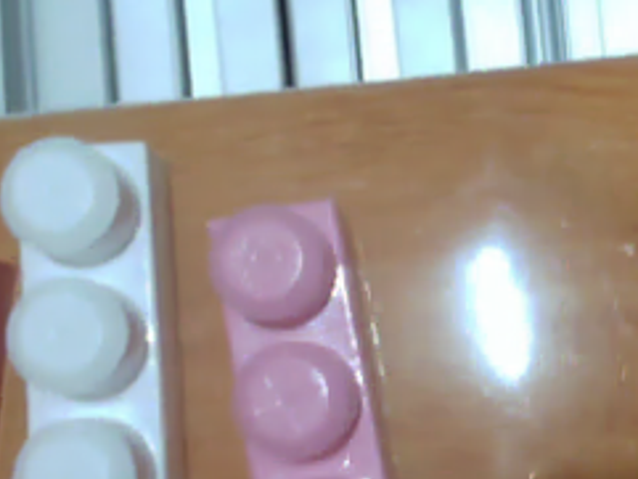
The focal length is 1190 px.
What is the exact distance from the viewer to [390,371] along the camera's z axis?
0.303 meters

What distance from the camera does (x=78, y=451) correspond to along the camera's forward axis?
0.897 feet

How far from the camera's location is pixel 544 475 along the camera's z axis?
0.292 metres

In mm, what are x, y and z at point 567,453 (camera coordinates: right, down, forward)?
(62, 54, 292)

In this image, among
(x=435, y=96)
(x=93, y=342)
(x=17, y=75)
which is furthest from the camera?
(x=17, y=75)

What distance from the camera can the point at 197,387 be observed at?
310mm

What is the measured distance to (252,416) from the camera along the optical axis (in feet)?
0.883

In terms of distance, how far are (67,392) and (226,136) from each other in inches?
3.15

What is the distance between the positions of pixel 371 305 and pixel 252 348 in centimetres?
3.5

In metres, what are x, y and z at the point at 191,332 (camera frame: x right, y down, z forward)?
(-0.032, 0.024, 0.313)

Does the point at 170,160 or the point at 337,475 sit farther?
the point at 170,160

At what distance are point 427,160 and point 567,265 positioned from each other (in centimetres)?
4.5

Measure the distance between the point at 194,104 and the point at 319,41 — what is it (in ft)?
0.119

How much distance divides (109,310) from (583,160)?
0.122 meters

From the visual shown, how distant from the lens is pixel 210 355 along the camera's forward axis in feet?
1.020

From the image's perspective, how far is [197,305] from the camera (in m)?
0.314

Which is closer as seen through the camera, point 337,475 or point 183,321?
point 337,475

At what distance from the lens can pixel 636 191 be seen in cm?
29.9

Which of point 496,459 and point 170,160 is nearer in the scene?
point 496,459

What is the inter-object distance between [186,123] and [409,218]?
0.063 metres

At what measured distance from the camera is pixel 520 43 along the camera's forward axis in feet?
1.029

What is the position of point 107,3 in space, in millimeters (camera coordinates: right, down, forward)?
(-54, -61, 335)

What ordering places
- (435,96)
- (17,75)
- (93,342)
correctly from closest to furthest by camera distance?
(93,342), (435,96), (17,75)
